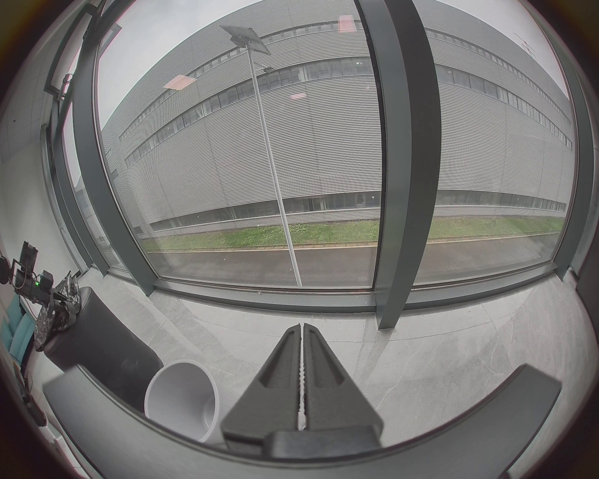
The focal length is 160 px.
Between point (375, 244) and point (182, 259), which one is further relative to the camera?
point (182, 259)

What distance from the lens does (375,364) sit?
0.426 m

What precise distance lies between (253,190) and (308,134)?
0.246 m

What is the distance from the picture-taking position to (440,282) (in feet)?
1.846

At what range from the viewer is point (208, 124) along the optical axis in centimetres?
41.2

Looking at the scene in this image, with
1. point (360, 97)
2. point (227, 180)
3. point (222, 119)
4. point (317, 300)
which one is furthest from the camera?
point (317, 300)

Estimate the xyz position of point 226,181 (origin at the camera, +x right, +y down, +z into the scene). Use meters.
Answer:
(-0.251, -0.204, 0.512)

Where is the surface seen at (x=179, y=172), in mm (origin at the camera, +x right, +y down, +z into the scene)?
(-472, -267, 520)

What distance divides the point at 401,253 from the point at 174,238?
0.966m

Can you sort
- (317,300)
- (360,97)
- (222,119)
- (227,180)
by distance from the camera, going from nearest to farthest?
1. (360,97)
2. (222,119)
3. (227,180)
4. (317,300)

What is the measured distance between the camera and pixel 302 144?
0.415 metres

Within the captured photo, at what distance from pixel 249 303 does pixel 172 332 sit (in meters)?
0.457

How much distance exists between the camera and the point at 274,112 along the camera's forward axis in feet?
1.230

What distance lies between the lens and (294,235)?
1.905ft

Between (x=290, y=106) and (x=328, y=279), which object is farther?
(x=328, y=279)

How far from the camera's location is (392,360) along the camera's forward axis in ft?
1.375

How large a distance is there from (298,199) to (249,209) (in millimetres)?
184

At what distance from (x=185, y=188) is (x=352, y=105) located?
0.651 metres

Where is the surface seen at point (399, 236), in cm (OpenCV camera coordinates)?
(23.7, -1.0, 34.6)

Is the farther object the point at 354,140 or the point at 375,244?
the point at 375,244

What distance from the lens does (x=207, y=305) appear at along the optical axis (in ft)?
2.516

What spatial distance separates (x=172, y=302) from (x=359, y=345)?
1045 millimetres

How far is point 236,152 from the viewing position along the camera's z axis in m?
0.455
